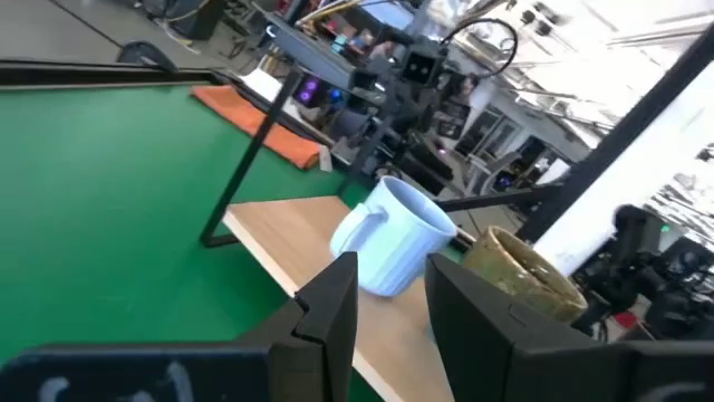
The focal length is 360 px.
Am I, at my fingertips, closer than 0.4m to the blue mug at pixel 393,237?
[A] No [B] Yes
[B] Yes
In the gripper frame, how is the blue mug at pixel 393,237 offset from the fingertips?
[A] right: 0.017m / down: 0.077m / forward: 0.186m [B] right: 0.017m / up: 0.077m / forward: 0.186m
[A] right: 0.017m / down: 0.077m / forward: 0.186m
